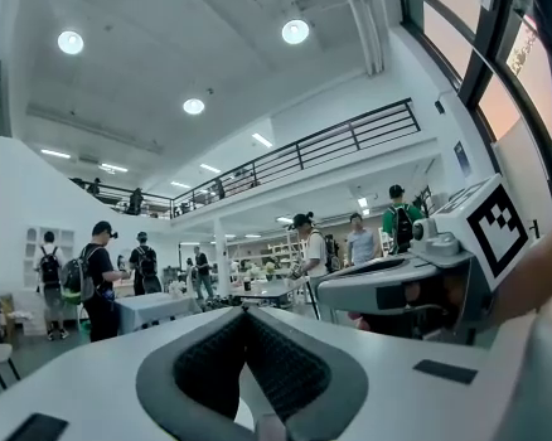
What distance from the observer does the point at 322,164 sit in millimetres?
4469

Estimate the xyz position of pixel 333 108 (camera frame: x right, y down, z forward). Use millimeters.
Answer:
(1723, -3168, 4995)

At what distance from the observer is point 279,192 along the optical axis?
16.657 feet

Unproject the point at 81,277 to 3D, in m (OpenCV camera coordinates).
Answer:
(-1.993, 0.634, 1.337)

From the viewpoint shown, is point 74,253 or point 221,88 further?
point 221,88

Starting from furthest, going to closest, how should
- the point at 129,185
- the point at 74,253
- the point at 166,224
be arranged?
the point at 129,185
the point at 166,224
the point at 74,253

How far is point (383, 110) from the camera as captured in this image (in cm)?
424.2

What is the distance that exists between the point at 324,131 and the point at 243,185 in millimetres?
2971

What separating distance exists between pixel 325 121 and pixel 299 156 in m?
1.320

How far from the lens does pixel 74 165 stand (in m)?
5.980

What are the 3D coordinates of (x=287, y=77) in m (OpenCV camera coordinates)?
(0.520, -4.582, 5.297)

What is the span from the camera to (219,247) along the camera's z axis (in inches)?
227.73

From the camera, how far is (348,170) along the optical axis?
4.279 metres

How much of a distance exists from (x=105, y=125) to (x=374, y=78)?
9429 millimetres

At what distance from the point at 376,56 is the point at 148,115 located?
7.552 metres

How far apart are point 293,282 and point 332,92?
542.9 centimetres

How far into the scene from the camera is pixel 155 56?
139.29 inches

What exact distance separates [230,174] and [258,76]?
3.494 m

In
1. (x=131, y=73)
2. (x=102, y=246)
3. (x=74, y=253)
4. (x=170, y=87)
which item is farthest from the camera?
(x=170, y=87)

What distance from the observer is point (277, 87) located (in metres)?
5.511

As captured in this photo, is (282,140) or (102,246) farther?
(282,140)

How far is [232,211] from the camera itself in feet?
19.051

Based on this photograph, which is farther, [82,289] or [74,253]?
[74,253]
